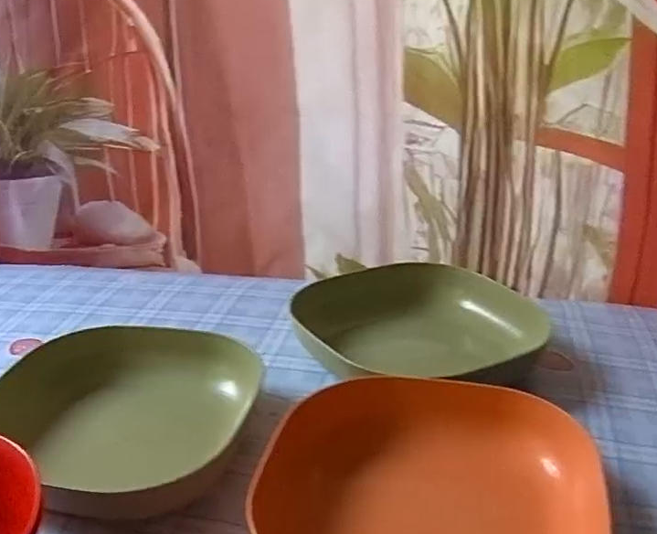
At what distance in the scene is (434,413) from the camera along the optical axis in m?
0.340

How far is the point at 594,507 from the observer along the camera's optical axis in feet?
0.864

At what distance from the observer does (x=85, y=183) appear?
0.695 m

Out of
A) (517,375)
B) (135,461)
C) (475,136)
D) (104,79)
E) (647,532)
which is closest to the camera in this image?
(647,532)

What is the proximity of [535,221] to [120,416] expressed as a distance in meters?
0.396

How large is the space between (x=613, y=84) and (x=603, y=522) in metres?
0.397

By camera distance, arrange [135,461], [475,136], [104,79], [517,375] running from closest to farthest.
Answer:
[135,461], [517,375], [475,136], [104,79]

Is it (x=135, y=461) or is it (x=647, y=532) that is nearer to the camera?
(x=647, y=532)

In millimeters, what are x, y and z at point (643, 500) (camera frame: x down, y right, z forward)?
(105, 162, 303)

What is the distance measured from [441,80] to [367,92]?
6.6 cm

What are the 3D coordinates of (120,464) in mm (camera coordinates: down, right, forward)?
(100, -106, 329)

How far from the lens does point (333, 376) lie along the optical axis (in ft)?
1.339

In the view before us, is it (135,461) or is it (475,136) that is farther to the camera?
(475,136)

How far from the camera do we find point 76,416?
1.209 feet

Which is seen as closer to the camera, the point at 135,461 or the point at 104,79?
the point at 135,461

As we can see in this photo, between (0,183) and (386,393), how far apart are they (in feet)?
1.884

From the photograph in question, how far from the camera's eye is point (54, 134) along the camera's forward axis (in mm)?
683

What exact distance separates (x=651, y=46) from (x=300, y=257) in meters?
0.388

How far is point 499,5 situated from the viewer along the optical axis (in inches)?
20.87

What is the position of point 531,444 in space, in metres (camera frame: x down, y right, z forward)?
(0.082, 0.101, 0.320)

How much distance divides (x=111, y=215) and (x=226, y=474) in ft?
1.484

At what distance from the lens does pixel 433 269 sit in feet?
1.618

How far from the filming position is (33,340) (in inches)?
18.22
